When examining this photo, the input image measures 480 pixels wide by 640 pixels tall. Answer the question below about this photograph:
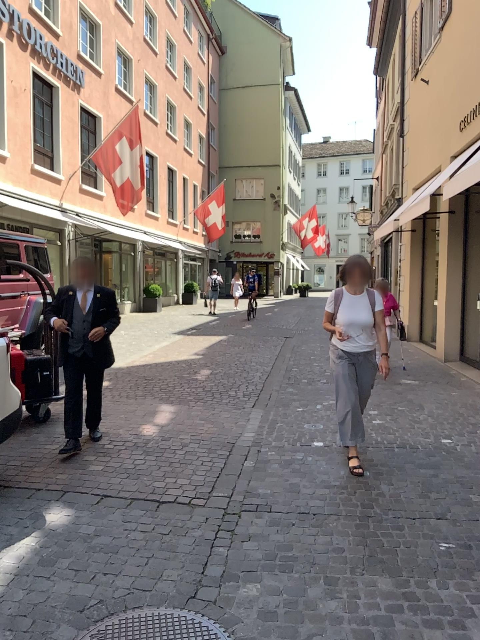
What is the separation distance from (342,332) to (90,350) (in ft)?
7.11

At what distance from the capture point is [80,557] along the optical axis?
290 cm

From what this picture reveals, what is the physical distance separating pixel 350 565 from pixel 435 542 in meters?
0.57

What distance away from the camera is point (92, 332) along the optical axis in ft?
15.1

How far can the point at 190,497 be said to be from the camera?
3709mm

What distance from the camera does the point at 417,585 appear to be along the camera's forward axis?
8.72 ft

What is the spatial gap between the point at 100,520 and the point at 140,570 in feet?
2.09

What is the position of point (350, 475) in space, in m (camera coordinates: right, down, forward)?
(0.84, 1.21, 4.11)

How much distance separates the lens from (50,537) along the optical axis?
310 centimetres

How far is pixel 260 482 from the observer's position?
3996 millimetres

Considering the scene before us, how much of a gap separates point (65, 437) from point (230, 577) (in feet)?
7.76

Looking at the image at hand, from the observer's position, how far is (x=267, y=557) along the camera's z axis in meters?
2.95

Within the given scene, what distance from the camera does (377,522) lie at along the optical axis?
3330mm

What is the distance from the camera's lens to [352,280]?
4363mm

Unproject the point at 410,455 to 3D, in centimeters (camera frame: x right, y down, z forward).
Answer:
(142, 115, 450)

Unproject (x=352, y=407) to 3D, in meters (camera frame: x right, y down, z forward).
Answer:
(0.93, 0.75, 4.48)
